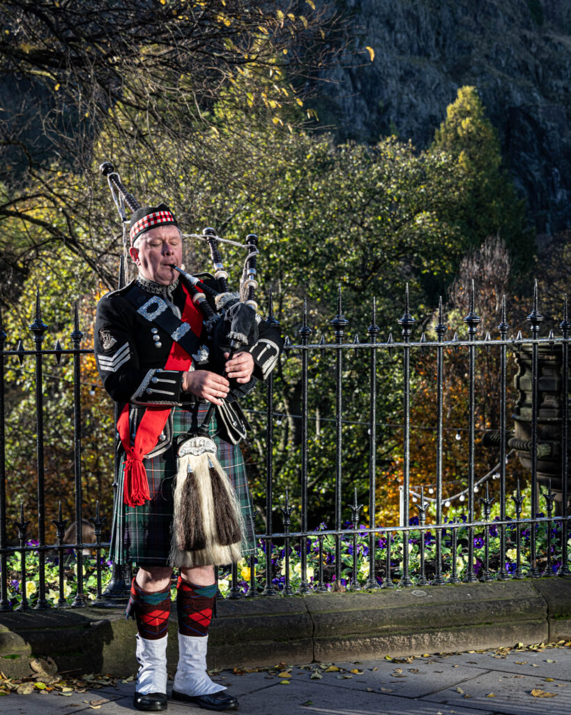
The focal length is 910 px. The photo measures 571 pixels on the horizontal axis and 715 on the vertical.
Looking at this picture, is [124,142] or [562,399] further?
[124,142]

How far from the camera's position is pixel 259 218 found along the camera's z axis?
2034 centimetres

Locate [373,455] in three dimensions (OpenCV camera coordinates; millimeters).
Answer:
(448, 499, 4656)

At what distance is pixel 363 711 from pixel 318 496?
635 inches

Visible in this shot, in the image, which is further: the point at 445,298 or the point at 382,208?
the point at 445,298

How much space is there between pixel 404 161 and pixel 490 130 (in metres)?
34.3

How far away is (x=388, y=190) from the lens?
2416 centimetres

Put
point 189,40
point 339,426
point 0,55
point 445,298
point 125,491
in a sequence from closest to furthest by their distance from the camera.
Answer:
point 125,491 → point 339,426 → point 189,40 → point 0,55 → point 445,298

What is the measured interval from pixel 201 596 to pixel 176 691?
16.9 inches

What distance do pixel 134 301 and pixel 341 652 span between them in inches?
79.8

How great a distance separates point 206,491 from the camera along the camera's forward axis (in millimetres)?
3658

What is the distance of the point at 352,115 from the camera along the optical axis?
224 ft

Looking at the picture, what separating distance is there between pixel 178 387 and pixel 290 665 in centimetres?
164

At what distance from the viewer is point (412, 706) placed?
12.4ft

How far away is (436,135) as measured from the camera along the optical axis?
60.4 metres

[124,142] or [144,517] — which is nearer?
[144,517]

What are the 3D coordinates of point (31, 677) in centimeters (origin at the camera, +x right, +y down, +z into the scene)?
(-113, 142, 406)

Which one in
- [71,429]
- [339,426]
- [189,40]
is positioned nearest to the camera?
[339,426]

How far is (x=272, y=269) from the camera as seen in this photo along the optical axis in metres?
20.8

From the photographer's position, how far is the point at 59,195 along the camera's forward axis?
1085cm

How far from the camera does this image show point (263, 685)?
4.09 metres

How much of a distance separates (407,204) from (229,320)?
21.4 m

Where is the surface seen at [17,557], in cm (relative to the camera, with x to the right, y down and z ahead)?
(-183, 137, 624)
